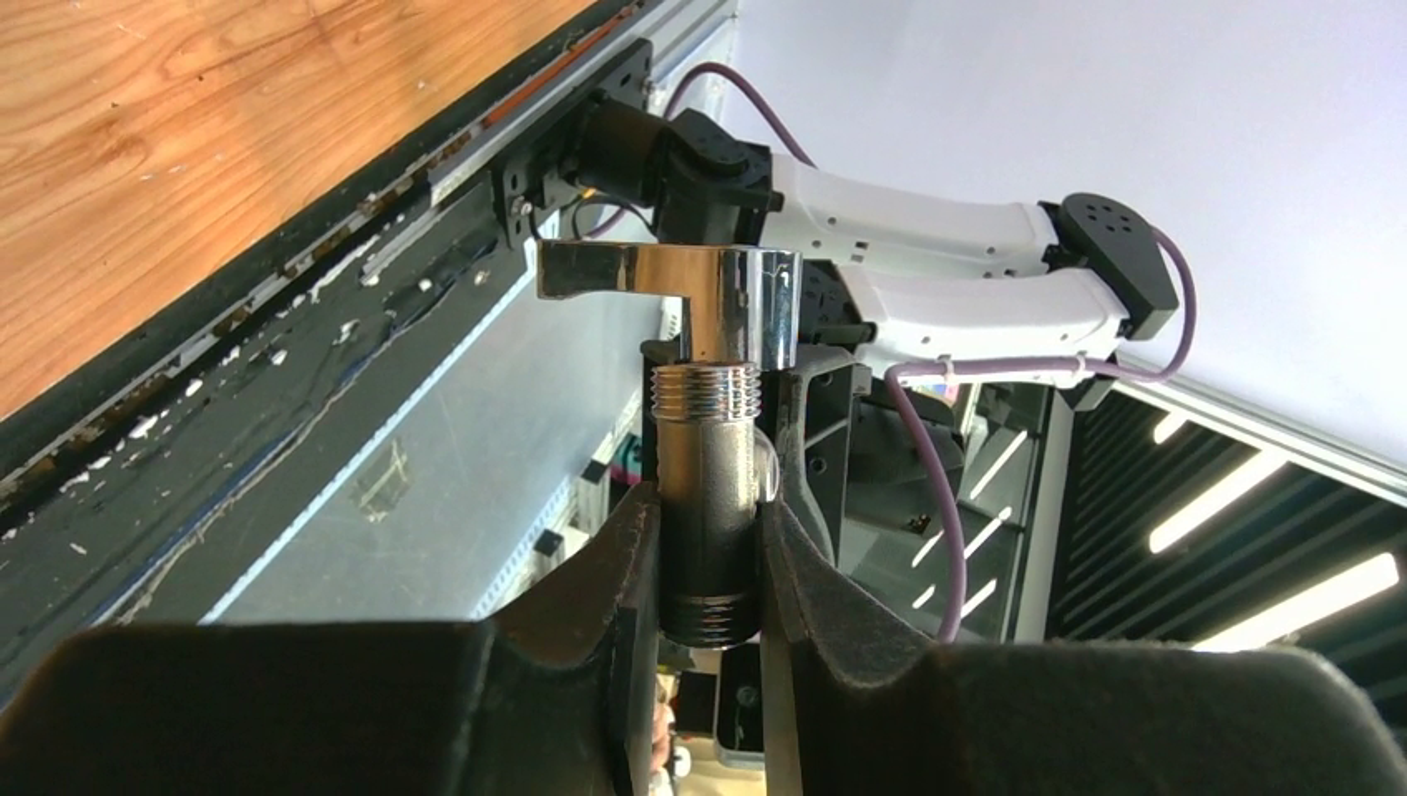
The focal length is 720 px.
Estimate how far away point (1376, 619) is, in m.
2.227
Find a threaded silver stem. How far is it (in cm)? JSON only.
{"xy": [705, 393], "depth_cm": 12.2}
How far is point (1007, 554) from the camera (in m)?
4.565
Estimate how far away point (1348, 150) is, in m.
0.588
